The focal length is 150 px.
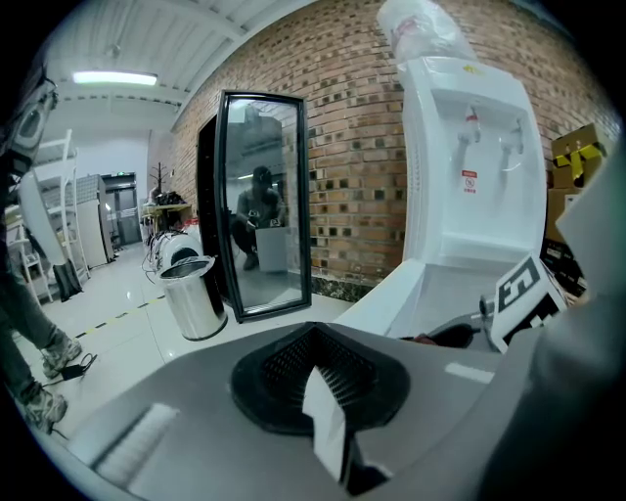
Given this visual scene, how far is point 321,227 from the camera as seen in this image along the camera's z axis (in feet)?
2.583

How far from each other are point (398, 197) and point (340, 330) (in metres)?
0.656

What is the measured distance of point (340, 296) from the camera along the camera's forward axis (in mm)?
811

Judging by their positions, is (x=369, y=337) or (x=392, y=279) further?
(x=392, y=279)

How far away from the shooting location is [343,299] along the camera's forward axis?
80.8 cm

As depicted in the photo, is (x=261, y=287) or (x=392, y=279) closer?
(x=392, y=279)

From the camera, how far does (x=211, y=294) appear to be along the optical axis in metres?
0.566

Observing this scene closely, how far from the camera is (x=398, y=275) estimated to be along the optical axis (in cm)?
21.4

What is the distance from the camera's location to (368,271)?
0.719 meters

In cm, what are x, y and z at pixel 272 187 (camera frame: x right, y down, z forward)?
(-16.3, -25.8, 57.2)

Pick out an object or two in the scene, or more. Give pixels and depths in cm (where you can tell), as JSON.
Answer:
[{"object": "red brick wall", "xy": [362, 146], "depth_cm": 57.6}, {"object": "glossy floor", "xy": [127, 314]}, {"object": "shiny metal bin", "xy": [195, 294], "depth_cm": 49.0}, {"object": "tall black-framed mirror", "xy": [261, 209]}, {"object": "strip light", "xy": [112, 76]}]

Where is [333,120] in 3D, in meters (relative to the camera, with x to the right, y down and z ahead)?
(0.106, -0.649, 0.598)

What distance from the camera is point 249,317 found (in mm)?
622

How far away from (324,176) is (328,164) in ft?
0.204

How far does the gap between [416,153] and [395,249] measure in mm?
447

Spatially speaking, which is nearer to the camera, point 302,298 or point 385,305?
point 385,305

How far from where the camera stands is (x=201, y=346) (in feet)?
1.536

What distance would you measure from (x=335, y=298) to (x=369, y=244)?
36.8 centimetres
